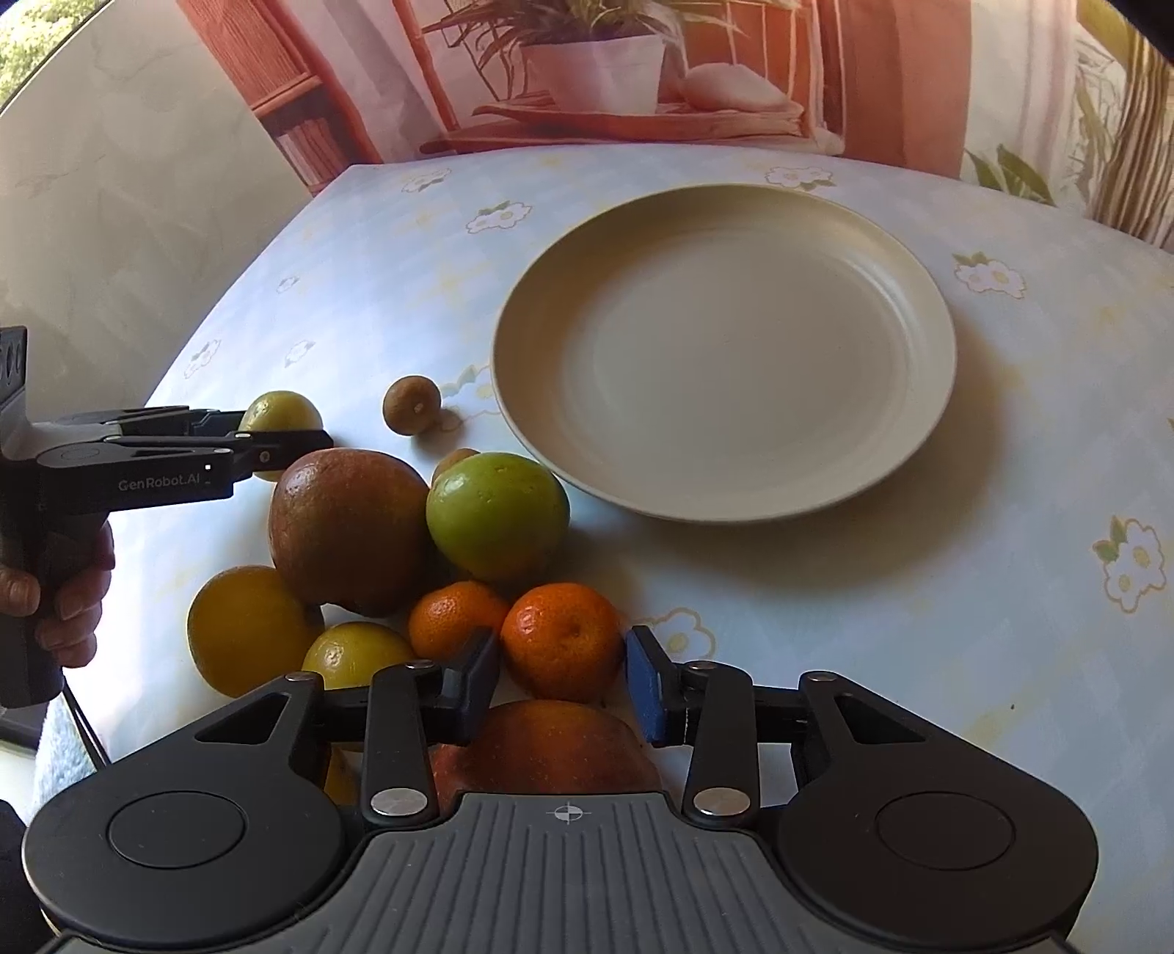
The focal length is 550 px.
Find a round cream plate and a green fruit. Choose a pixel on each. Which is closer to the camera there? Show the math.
Round cream plate: at (706, 352), depth: about 22.3 cm
Green fruit: at (499, 511), depth: about 17.1 cm
Depths: 17.1 < 22.3
Closer: green fruit
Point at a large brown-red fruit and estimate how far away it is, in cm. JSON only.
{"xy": [348, 528], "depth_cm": 17.2}
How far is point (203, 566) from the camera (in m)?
0.269
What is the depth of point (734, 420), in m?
0.204
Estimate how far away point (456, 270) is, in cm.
31.5
